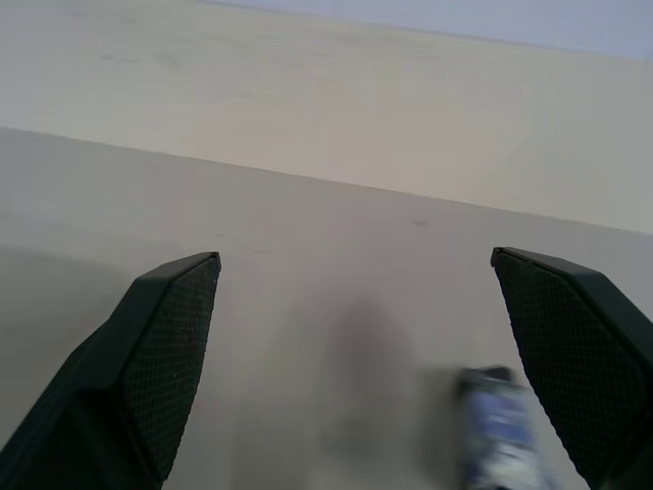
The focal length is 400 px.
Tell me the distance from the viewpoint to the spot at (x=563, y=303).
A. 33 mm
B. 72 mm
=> B
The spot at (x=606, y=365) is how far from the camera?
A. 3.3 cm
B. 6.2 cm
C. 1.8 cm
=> B
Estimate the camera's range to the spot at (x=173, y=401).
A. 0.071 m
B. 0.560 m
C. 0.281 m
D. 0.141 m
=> A
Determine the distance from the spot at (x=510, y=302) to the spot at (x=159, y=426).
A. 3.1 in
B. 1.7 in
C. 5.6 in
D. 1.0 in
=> A
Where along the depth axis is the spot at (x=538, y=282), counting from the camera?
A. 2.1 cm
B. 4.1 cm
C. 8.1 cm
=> C
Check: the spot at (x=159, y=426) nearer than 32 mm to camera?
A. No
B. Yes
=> A
